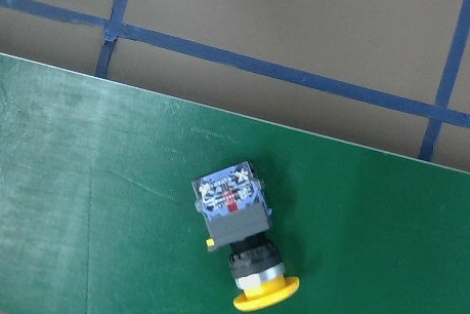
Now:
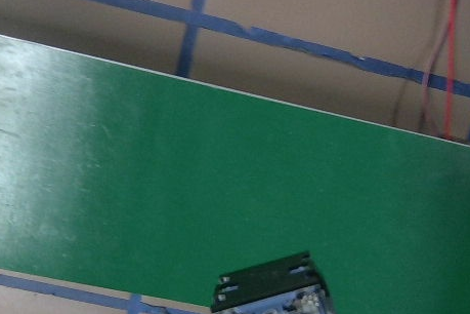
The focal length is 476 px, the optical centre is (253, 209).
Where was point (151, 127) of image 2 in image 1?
[434, 224]
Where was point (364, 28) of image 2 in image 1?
out of view
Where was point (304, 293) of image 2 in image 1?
moved
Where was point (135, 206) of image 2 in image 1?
[410, 310]
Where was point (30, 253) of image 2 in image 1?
out of view
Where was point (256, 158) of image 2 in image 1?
out of view
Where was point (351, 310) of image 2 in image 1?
out of view
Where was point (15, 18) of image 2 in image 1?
[258, 114]
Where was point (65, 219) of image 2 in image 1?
out of view
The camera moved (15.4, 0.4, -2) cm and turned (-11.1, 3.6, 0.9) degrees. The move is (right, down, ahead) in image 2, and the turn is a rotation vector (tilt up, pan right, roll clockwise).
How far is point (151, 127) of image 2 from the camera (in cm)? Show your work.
Same point in image 1: (434, 224)
Lens distortion: small
Without the rotation = (434, 224) rotated by (11.1, -3.6, -0.9) degrees = (402, 129)
Disparity in x = 402 − 151 = 251 px
Pixels from centre = 402 − 253 = 149 px
Depth = (focal length × move right − pixels from centre × move ahead) / disparity = (476 × 15.4 − 149 × (-2)) / 251 = (7330.4 − (-298)) / 251 = 7628.4 / 251 = 30.4 cm
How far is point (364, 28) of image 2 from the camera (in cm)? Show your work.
Same point in image 1: out of view, so can't triangulate
Depth by eye ≈ 35.7 cm
